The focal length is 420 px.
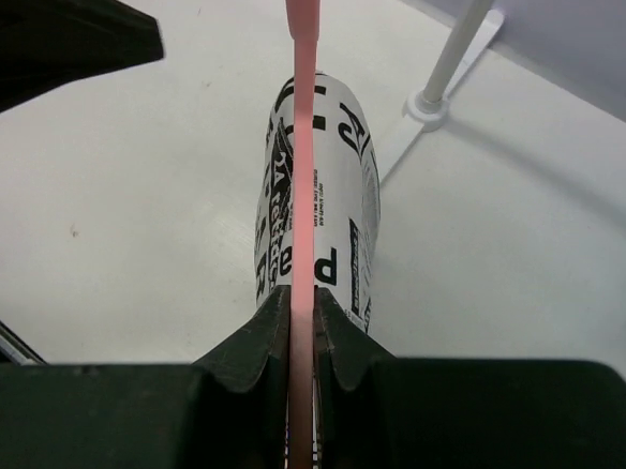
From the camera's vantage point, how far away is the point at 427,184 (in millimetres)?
559

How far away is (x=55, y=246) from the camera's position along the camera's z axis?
1.760 ft

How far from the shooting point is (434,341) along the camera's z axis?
1.619 feet

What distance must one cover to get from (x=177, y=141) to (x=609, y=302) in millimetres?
588

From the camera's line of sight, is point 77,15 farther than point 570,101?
No

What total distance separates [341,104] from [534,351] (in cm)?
39.7

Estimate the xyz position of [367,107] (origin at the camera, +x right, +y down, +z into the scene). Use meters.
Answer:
(0.075, -0.177, 0.591)

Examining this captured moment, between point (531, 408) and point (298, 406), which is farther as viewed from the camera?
point (298, 406)

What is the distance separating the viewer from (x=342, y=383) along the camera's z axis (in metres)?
0.06

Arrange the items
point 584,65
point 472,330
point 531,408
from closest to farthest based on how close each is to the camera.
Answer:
point 531,408 < point 472,330 < point 584,65

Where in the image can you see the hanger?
(301, 141)

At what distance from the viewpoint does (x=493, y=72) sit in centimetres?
60.8

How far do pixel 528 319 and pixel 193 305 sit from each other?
0.41 meters

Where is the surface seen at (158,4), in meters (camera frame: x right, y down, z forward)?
(-0.241, -0.358, 0.645)

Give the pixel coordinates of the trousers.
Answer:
[342, 195]

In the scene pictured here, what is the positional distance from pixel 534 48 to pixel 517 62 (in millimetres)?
29

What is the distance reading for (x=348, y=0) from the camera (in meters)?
0.64

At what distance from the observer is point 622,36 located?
0.53 m

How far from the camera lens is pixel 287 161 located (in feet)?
0.82
